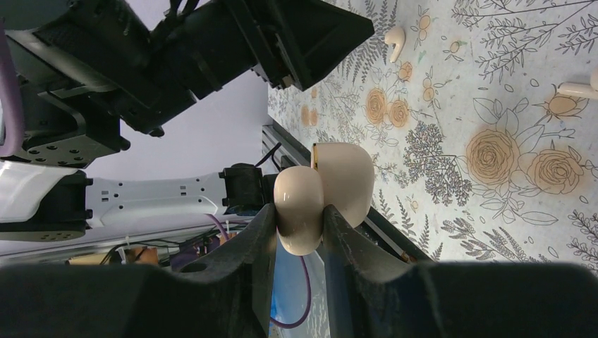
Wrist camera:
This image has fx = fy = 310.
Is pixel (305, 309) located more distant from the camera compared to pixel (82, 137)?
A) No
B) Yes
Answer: B
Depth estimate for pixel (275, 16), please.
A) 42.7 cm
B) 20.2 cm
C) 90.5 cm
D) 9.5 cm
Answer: B
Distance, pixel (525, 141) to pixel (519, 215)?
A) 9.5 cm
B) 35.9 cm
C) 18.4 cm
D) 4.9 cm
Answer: D
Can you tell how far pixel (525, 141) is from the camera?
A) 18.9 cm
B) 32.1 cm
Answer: A
